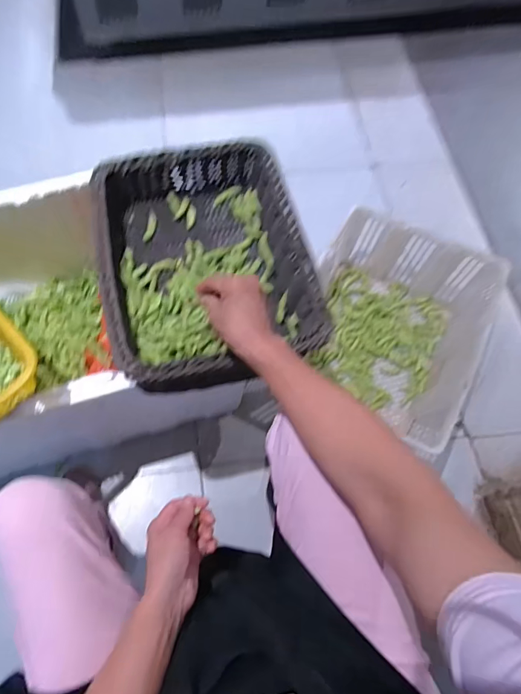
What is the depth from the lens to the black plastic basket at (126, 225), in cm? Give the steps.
Opposite edges: (179, 148), (232, 382)
Actual size parallel to the image plane ~ 37.5 cm
Size in pixels = sqrt((232 - 179)**2 + (382 - 148)**2) = 240 px
Focal length ~ 430 px
Depth = focal length * actual size / size in pixels = 430 * 37.5 / 240 = 67.2 cm
